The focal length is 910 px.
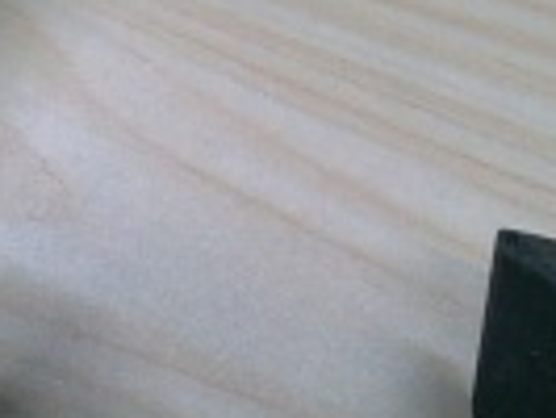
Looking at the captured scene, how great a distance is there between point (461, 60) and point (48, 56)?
6.1 cm

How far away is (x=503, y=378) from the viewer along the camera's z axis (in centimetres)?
9.4

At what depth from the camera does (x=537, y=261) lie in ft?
0.290

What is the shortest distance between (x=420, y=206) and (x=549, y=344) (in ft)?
0.144

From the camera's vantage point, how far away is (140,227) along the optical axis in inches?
4.66

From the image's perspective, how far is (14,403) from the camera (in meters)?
0.104

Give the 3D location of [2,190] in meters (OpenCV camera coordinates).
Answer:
(-0.037, -0.003, 0.119)

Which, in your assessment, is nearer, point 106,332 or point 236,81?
point 106,332

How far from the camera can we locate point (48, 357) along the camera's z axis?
10.7 centimetres

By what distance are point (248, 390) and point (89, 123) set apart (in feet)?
0.146

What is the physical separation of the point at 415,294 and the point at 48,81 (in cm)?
6.0

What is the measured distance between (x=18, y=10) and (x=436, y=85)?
0.064m

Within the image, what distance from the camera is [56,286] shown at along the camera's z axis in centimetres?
11.2

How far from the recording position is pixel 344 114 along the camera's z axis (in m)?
0.133

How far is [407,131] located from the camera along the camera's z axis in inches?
5.21

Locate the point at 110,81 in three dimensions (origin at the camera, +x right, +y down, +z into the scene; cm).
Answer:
(-2.5, -1.9, 13.1)

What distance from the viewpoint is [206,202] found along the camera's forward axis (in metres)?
0.122

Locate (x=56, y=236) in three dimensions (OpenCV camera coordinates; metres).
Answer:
(-0.029, 0.004, 0.116)
